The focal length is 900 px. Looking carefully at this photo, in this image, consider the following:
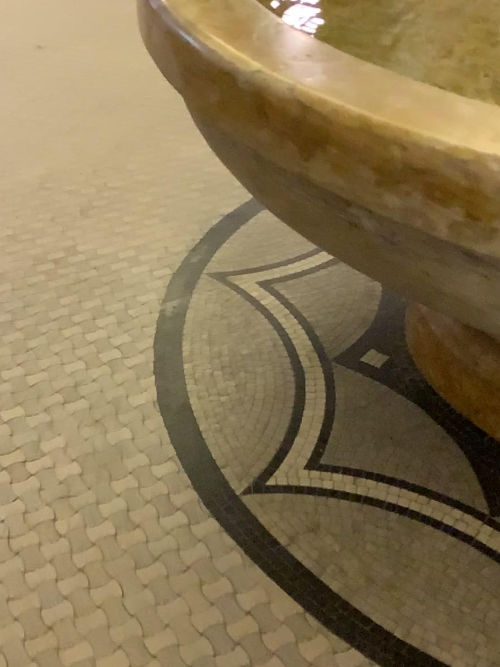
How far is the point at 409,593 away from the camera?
1.42 meters

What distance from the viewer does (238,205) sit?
95.4 inches

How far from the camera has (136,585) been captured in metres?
1.42

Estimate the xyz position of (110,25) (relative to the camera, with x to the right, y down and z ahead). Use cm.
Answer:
(-55, -122, 357)

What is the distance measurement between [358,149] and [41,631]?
87cm

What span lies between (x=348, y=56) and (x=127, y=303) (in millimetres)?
806

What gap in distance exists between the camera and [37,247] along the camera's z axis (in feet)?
7.26

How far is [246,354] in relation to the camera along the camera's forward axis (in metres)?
1.89

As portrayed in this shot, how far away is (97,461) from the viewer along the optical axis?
5.35 feet

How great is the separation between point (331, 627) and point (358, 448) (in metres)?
0.40

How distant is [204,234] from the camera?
228cm

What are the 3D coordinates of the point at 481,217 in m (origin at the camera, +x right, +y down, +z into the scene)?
(0.22, -0.11, 0.86)

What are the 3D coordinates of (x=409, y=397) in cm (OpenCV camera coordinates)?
(32, 13, 181)

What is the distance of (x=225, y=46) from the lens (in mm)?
1105

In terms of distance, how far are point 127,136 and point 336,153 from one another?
189 centimetres

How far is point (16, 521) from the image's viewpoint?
151 cm
